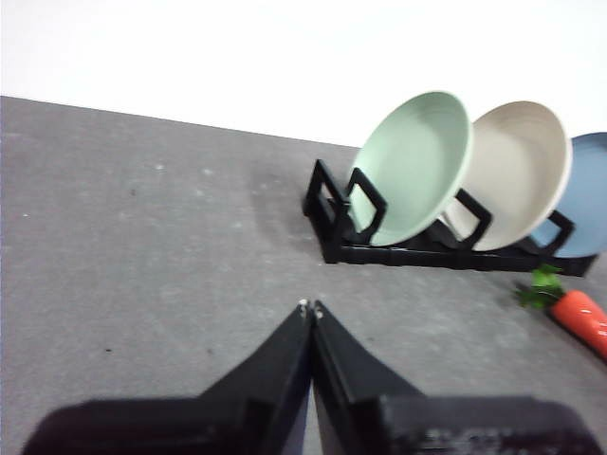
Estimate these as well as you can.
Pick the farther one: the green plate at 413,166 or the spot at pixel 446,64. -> The spot at pixel 446,64
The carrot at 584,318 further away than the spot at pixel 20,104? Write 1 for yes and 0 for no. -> 0
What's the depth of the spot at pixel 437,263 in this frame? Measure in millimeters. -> 543 millimeters
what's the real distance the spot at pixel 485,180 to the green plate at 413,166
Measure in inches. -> 5 inches
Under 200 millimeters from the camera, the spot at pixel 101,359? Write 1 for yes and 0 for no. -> 0
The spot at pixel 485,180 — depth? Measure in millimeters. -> 596 millimeters
